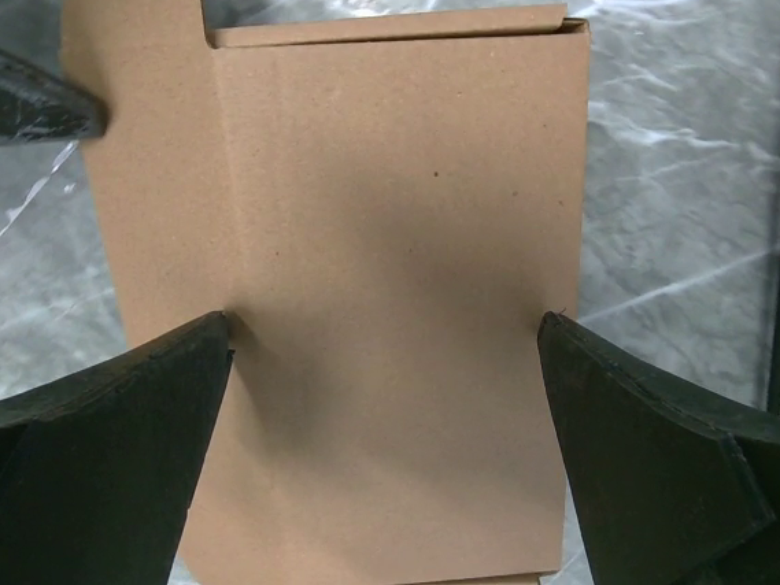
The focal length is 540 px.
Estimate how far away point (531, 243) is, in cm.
14.5
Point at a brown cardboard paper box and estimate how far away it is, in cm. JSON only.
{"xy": [359, 187], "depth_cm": 13.9}
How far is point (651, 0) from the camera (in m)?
0.176
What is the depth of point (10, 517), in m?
0.068
